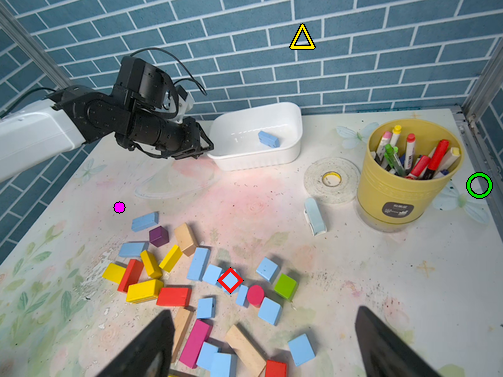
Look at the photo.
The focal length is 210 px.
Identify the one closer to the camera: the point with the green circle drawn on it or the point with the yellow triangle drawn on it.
the point with the green circle drawn on it
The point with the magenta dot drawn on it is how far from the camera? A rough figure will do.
60 centimeters
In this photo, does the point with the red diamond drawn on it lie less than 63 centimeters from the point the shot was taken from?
yes
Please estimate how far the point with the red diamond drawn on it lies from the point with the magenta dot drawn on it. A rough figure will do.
41 centimeters
